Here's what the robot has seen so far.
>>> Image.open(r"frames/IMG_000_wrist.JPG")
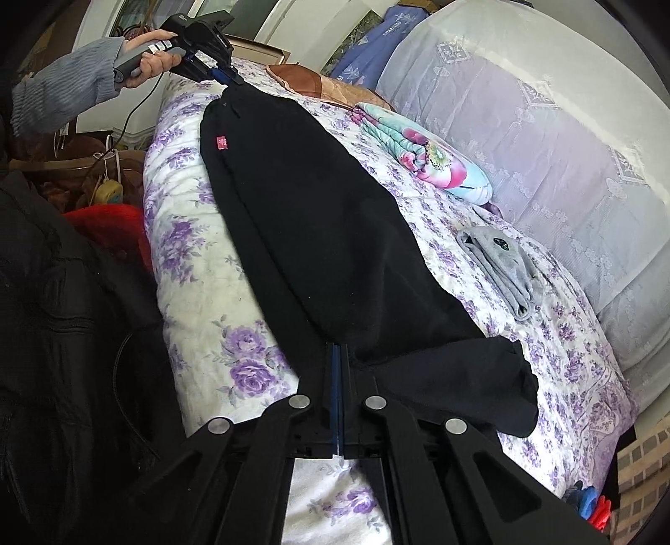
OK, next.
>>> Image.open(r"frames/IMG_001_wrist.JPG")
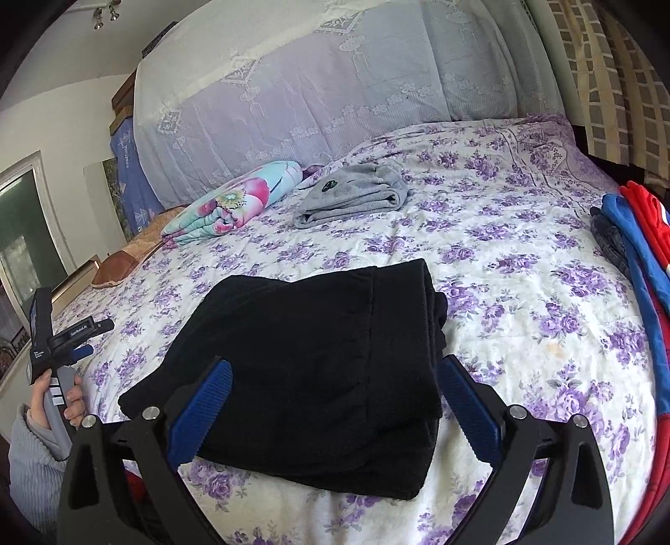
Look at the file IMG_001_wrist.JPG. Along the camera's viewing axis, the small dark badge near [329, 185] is 58.2 centimeters out.
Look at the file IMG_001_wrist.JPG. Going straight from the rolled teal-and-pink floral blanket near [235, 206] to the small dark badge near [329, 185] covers 27.0 centimeters.
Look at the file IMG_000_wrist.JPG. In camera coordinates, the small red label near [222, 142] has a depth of 24.5 centimeters.
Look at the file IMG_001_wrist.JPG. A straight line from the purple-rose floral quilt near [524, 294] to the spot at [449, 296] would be 7.5 centimeters long.
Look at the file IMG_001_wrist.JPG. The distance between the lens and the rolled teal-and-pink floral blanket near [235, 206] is 64.6 centimeters.
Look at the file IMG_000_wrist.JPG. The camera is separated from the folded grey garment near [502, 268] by 44.5 centimeters.
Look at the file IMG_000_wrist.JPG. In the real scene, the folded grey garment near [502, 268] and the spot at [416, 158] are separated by 37.1 centimeters, point to point.
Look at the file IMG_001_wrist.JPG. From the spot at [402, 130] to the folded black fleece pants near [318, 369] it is 80.8 centimeters.
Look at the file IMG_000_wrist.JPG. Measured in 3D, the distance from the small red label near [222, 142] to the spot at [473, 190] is 78.5 centimeters.
